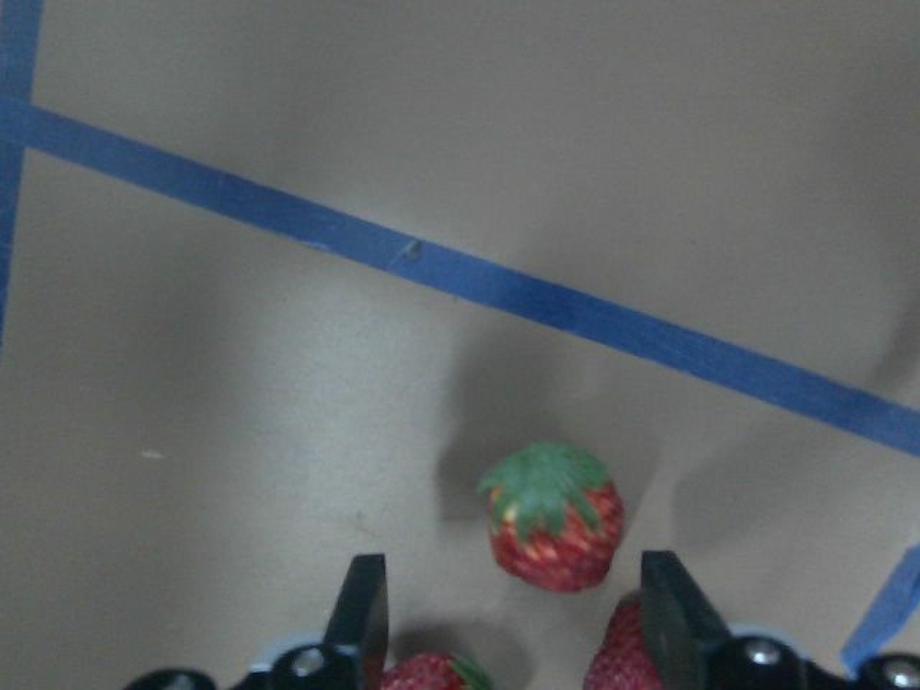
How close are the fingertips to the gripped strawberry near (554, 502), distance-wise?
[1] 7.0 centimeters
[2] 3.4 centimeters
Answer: [2] 3.4 centimeters
